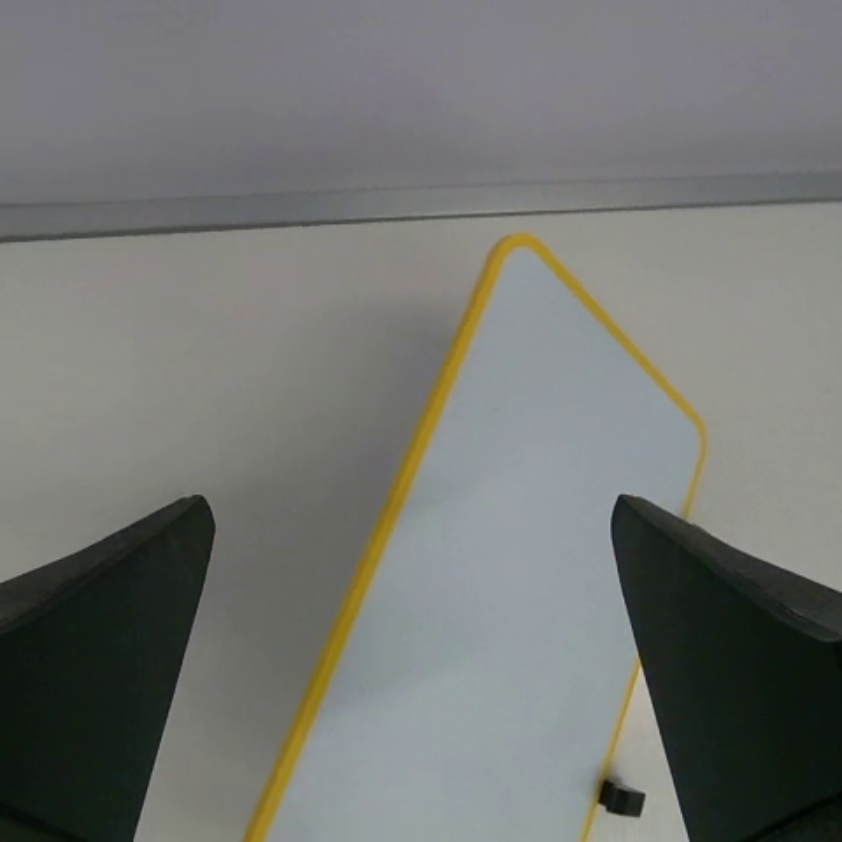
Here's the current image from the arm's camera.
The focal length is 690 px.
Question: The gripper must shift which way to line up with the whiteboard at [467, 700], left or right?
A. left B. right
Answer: B. right

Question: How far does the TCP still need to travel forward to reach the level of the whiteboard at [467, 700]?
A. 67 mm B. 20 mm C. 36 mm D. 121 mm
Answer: B. 20 mm

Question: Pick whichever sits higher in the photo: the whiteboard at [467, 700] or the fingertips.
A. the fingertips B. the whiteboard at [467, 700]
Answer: A. the fingertips

